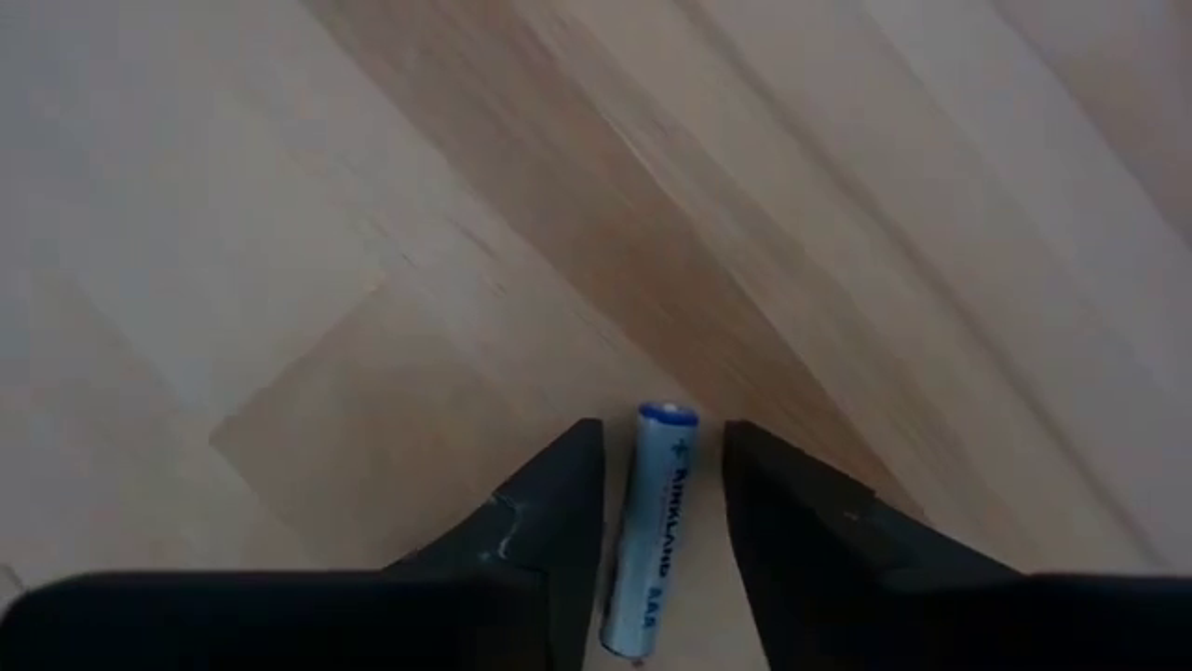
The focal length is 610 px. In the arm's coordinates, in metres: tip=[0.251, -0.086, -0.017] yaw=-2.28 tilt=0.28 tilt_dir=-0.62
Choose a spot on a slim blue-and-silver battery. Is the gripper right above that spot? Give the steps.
Slim blue-and-silver battery: pixel (667, 422)
Spot straight below the gripper: (660, 443)
Gap right in the picture ≈ 0.000 m
Gap up in the picture ≈ 0.006 m
Picture right, in the arm's axes = (cos(yaw), sin(yaw)) = (cos(-2.28), sin(-2.28)) = (-0.651, -0.759)
Picture up, in the arm's axes = (-sin(yaw), cos(yaw)) = (0.759, -0.651)
Move = gap right × picture right + gap up × picture up = 0.000 × (-0.651, -0.759) + 0.006 × (0.759, -0.651) = (0.005, -0.004) m
Goal = tip + move = (0.251, -0.086) + (0.005, -0.004) = (0.256, -0.090) m
Length of the move = √(0.005² + (-0.004)²) = 0.006 m
Lined up (within 0.02 m)? 0.006 < 0.02, so yes
